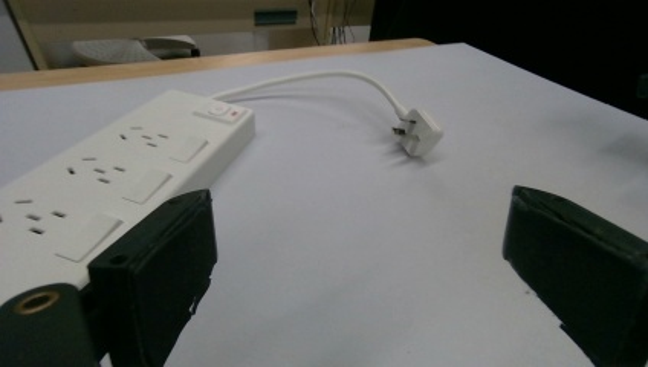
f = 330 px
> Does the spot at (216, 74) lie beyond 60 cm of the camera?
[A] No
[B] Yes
[A] No
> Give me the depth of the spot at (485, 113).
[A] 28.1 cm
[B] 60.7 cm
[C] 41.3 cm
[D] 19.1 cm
[C] 41.3 cm
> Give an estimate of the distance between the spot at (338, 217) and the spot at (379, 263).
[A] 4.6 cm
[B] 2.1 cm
[A] 4.6 cm
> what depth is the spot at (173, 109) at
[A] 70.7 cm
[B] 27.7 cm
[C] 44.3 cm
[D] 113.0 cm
[B] 27.7 cm
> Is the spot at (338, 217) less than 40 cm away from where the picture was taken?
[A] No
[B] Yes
[B] Yes
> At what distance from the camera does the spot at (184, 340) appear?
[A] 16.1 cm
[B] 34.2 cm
[A] 16.1 cm
